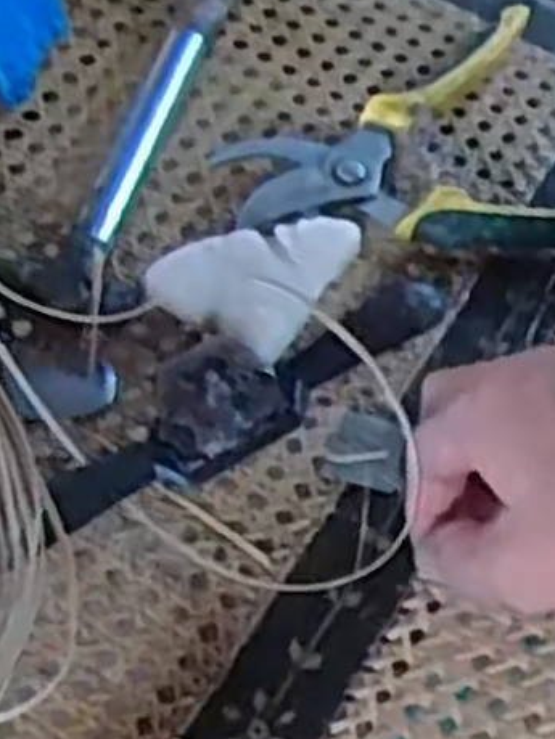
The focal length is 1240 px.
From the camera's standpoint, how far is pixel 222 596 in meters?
0.44

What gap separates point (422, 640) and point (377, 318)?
12.9 cm

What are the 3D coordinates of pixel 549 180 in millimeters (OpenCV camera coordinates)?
(120, -84, 542)

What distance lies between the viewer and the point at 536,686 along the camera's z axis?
408mm

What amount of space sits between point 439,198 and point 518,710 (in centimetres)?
21.3

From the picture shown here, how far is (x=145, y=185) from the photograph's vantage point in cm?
53.2

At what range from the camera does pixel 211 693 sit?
16.79 inches

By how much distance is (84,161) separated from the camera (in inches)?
21.08

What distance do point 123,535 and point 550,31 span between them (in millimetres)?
324

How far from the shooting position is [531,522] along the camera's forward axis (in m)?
0.38

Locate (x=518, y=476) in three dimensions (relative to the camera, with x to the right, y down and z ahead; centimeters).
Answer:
(7.5, 3.3, 38.3)

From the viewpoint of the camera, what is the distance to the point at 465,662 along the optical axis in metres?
0.42

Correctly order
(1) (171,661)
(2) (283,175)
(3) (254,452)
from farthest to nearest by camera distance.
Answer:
(2) (283,175)
(3) (254,452)
(1) (171,661)

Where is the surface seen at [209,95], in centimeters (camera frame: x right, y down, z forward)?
(-3.0, -12.3, 55.9)

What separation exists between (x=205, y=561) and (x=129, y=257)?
0.14 meters

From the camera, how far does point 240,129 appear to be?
552 mm

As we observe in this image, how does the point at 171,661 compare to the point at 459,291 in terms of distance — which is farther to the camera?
the point at 459,291

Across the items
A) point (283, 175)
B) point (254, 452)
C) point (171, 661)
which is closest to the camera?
point (171, 661)

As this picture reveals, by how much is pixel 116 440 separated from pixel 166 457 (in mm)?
24

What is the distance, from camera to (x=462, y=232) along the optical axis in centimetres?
51.2

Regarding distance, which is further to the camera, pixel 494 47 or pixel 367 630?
pixel 494 47

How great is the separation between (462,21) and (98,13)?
0.17 metres

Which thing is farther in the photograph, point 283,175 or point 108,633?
point 283,175
